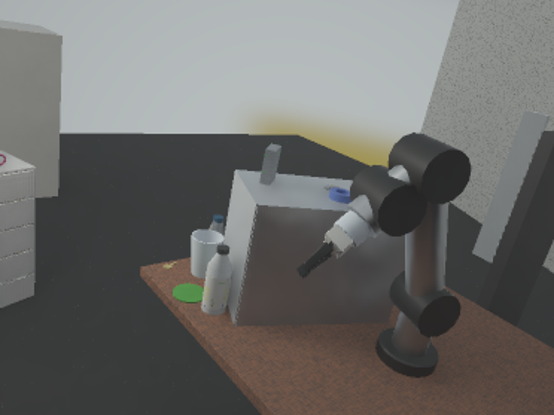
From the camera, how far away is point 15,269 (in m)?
2.32

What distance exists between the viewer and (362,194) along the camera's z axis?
92.9 cm

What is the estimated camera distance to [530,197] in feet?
6.01

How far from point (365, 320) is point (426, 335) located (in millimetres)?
218

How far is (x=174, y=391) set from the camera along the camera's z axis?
203.6 centimetres

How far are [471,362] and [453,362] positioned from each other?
5.1 cm

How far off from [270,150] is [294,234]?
0.680 ft

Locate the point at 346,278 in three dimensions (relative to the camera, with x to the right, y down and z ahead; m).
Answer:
(0.169, 0.175, 1.145)

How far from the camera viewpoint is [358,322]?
1.21m

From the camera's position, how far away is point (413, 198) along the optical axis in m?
0.89

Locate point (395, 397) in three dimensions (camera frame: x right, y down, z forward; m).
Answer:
(0.248, 0.399, 0.982)

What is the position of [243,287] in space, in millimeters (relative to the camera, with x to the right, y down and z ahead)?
(-76, 184, 1073)

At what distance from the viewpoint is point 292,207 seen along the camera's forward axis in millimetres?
1025

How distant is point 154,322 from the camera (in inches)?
96.55

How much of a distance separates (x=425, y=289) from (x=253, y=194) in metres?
0.42

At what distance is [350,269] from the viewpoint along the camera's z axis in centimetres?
113.8

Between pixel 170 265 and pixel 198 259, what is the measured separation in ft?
0.34
